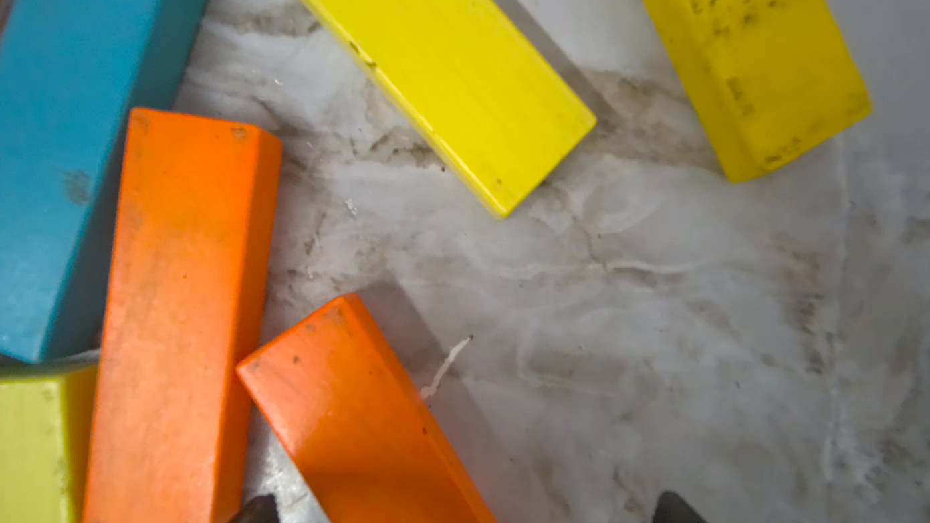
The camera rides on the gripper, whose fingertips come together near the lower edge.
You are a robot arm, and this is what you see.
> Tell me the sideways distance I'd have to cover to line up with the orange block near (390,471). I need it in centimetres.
Estimate: 1.7 cm to the left.
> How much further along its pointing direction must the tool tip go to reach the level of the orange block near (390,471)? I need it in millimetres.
Something like 6 mm.
